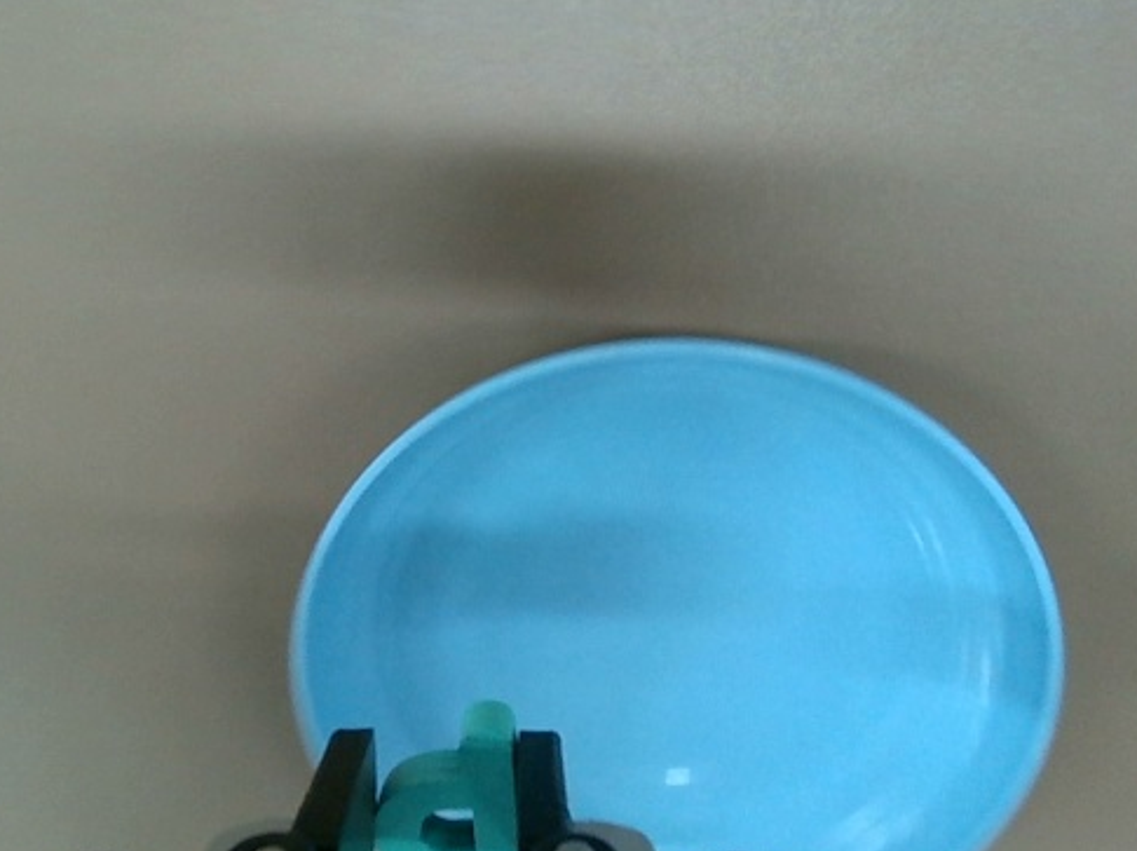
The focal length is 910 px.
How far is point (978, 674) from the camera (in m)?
0.239
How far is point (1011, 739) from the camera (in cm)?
23.7
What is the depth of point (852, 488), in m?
0.230
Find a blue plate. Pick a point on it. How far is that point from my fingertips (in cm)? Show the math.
Where the fingertips would meet: pixel (442, 782), depth ≈ 16.4 cm
Blue plate: pixel (723, 568), depth ≈ 24.3 cm
Forward = object depth - fingertip depth = 24.3 - 16.4 = 7.9 cm
Right of the fingertips ≈ 7.0 cm
Down from the fingertips ≈ -2.8 cm
Total distance = √(forward² + right² + down²) = √(7.9² + 7.0² + (-2.8)²) = 10.9 cm
